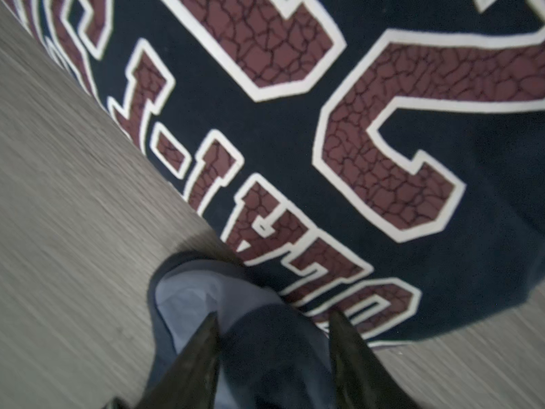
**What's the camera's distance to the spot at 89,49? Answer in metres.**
0.075 metres

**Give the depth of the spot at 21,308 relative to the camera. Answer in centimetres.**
13.6 centimetres

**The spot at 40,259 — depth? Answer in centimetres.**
13.1 centimetres

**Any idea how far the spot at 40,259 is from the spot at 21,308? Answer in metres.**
0.032 metres

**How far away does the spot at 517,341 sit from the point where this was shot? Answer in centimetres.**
12.4 centimetres

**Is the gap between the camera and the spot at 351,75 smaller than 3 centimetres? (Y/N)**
N

